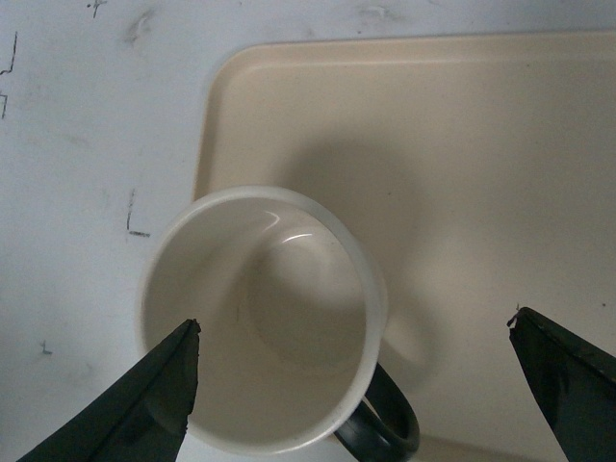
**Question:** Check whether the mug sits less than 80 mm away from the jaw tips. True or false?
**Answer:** false

